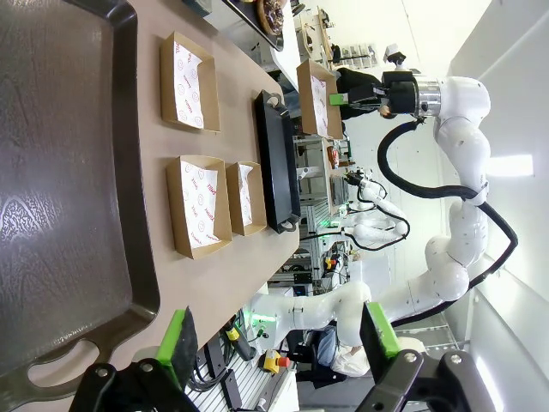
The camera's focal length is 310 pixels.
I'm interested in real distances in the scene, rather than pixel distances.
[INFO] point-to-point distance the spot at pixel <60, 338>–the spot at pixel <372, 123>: 4.97 m
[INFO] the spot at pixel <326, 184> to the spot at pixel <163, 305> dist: 2.37 m
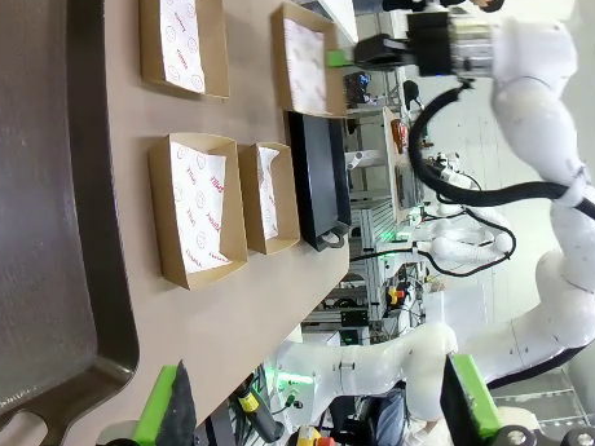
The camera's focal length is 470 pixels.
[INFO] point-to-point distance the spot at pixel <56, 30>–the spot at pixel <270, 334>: 0.48 m
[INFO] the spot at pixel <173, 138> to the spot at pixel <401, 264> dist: 2.40 m
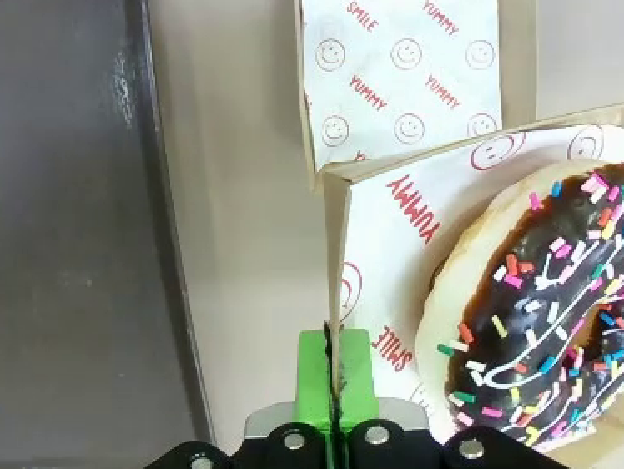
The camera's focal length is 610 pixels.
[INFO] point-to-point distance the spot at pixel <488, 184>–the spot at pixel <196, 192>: 0.24 m
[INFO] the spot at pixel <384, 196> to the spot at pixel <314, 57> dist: 0.22 m
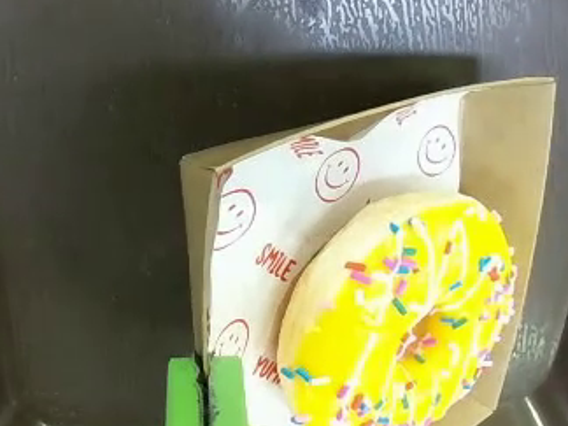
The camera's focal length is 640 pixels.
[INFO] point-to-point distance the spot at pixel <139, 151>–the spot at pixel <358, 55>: 0.08 m
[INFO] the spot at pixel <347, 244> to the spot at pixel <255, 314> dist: 0.03 m
